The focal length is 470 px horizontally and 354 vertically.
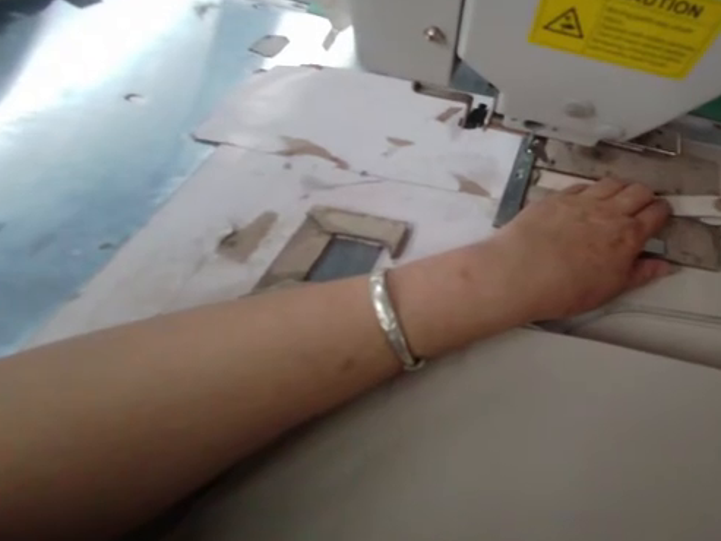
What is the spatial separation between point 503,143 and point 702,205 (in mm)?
158

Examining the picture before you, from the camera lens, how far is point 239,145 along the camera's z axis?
1.074ft

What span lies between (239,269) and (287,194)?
0.200ft

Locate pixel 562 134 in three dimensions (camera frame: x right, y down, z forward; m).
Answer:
(0.096, -0.089, 0.215)

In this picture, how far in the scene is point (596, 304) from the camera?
232 mm

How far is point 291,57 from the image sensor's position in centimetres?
35.9

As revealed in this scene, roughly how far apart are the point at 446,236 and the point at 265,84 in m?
0.197

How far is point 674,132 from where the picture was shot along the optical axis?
301mm

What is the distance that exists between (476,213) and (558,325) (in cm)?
10.3

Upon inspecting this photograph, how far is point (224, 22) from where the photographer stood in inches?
15.09

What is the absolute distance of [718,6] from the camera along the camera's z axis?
9.9 centimetres

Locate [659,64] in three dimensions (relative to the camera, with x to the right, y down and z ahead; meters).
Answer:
(0.100, -0.095, 0.129)

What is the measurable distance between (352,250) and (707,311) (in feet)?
0.733

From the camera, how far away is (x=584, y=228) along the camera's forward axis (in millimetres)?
229

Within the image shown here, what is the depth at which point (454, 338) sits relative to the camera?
8.29 inches

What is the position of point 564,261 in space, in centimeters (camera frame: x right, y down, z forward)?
(9.3, 0.0, 21.6)

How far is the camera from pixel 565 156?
1.000 feet
